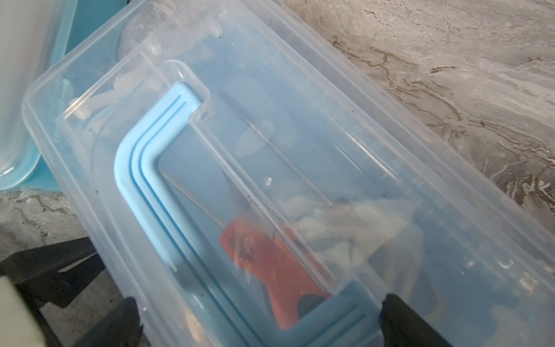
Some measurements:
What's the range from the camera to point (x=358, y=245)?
21.4 centimeters
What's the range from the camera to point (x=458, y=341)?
19.8 centimeters
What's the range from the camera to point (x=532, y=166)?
22.5 centimeters
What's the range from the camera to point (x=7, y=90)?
17.0 centimeters
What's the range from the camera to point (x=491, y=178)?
22.4 centimeters
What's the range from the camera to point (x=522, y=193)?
22.1 centimeters
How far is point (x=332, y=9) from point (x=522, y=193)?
22.6 centimeters
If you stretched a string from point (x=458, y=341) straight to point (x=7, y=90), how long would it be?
36.1 centimeters
